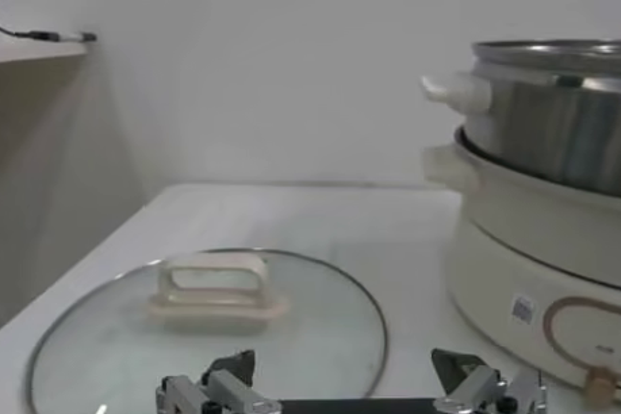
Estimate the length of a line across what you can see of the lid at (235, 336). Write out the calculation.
Physical span ≈ 28.3 cm
Opposite edges: (28, 401), (368, 295)
Span in the image = √((368 - 28)² + (401 - 295)²) = 356 px
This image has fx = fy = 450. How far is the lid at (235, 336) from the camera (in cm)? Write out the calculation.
Distance = focal length × physical span / span in the image = 450 × 28.3 / 356 = 35.8 cm
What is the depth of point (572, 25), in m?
0.577
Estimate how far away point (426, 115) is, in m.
0.656
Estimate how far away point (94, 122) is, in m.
0.686
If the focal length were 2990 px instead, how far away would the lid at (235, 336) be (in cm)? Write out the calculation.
Distance = focal length × physical span / span in the image = 2990 × 28.3 / 356 = 237.7 cm
